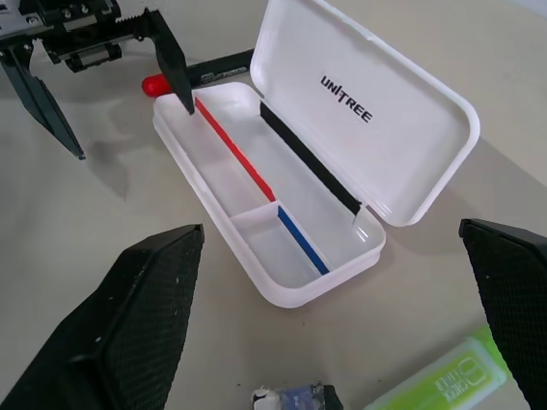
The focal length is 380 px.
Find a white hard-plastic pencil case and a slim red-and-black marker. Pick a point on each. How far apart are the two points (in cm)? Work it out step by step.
White hard-plastic pencil case: at (288, 220), depth ≈ 23.5 cm
Slim red-and-black marker: at (198, 70), depth ≈ 33.0 cm
Offset in the image plane ≈ 15.0 cm
Depth offset = 33.0 - 23.5 = 9.5 cm
Total distance = √(offset in the image plane² + depth offset²) = √(15.0² + 9.5²) = 17.8 cm
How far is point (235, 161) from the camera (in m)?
0.27
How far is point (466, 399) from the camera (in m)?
0.17
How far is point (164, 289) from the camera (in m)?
0.07
